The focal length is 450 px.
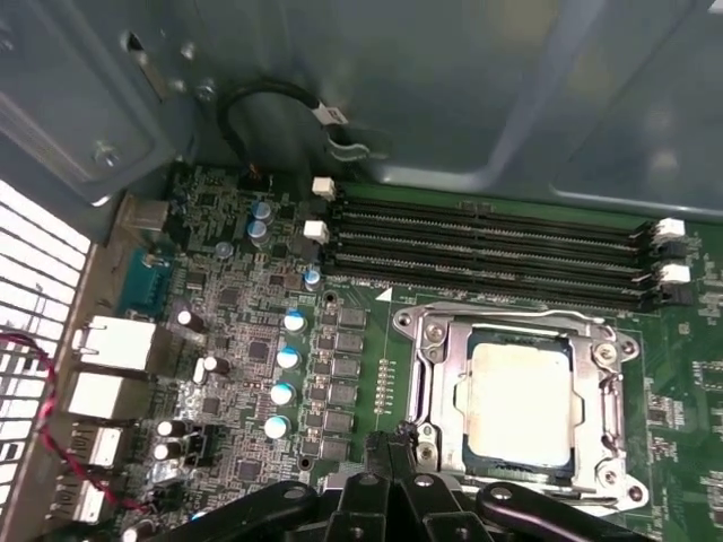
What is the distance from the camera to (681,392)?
0.182 m

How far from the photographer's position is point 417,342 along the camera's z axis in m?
0.183

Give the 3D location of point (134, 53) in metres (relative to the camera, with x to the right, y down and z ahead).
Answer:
(-0.063, -0.063, 0.124)

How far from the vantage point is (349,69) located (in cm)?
14.9

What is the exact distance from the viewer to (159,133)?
146 mm

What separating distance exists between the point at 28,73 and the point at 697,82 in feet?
0.597

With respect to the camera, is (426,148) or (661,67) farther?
(426,148)

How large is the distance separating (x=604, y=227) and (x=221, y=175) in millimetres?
178

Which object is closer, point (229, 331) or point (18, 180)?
point (18, 180)

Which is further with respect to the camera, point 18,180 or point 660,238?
point 660,238

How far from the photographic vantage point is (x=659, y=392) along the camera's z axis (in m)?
0.182

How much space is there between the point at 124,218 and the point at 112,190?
0.023 metres

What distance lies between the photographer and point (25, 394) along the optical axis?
13.6 centimetres

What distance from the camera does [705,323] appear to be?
19.1 centimetres

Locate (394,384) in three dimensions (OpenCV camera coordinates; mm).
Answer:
(14, 44, 182)

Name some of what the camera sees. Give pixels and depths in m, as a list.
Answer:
- socket (435, 340): 0.182 m
- small capacitors (284, 361): 0.176 m
- board (250, 340): 0.187 m
- cpu (520, 400): 0.173 m

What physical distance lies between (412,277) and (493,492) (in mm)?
105

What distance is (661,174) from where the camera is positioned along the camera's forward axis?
0.586 ft
